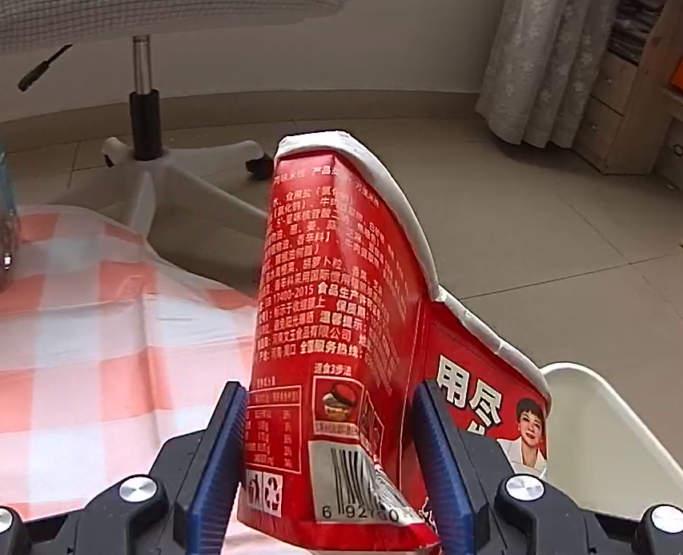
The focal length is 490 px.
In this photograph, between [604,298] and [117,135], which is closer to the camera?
[604,298]

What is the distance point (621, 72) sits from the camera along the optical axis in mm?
1205

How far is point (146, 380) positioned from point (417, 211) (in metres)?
0.814

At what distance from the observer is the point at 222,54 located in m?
1.164

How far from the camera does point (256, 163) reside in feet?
3.443

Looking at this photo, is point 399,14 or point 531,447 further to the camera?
point 399,14

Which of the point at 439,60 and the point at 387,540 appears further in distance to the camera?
the point at 439,60

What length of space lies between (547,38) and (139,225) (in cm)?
108.7

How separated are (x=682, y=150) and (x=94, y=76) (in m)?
1.874

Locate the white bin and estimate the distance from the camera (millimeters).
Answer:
(623, 426), 358 millimeters

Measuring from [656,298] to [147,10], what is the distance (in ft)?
3.541

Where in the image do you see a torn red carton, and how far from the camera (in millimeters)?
(343, 354), 89 millimeters

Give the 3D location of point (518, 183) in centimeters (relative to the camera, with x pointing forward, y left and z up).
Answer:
(123.3, -46.9, 24.7)

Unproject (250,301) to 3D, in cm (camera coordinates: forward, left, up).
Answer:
(45.4, 8.5, -2.2)

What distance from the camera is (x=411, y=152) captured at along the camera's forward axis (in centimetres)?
126.8

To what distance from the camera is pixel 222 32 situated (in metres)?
1.126

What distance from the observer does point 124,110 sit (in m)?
1.152

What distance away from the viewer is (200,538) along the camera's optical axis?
0.068m

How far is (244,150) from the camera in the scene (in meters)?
0.995

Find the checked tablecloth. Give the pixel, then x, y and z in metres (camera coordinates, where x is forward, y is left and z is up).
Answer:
(62, 386), at (0.317, 0.205, -0.081)
